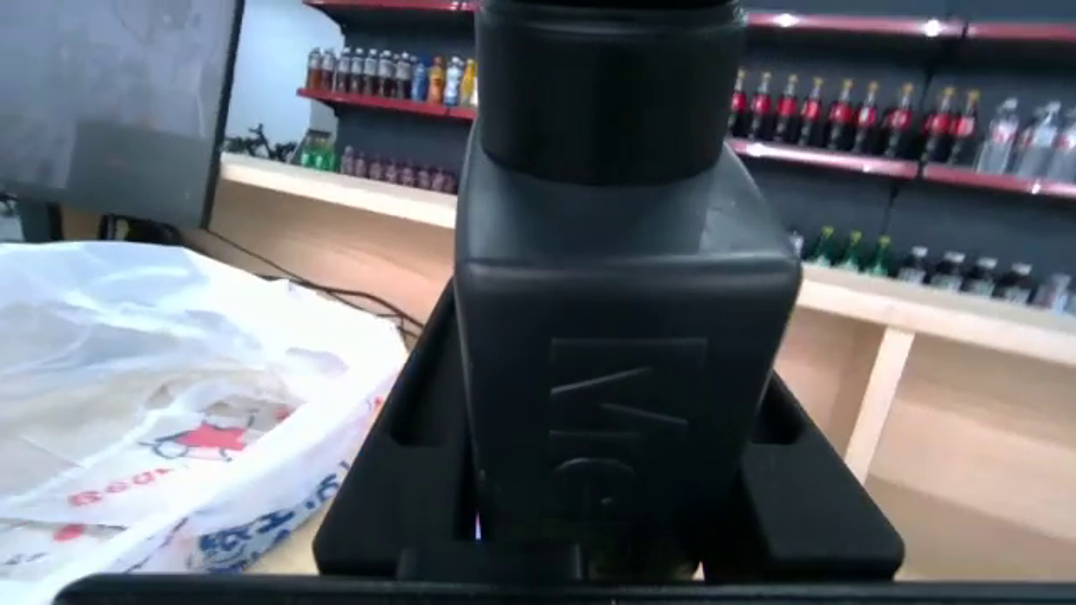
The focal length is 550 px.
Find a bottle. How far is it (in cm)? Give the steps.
Position in the image: (996, 152)
Opposite edges: (989, 172), (1013, 98)
Apparent span = √((1013 - 989)² + (172 - 98)²) = 78 px
Actual span ≈ 20.0 cm
Depth = focal length · actual span / apparent span = 550 · 20.0 / 78 = 141.0 cm
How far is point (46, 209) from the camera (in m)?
0.628
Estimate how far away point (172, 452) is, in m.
0.366
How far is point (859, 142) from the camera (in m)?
1.573
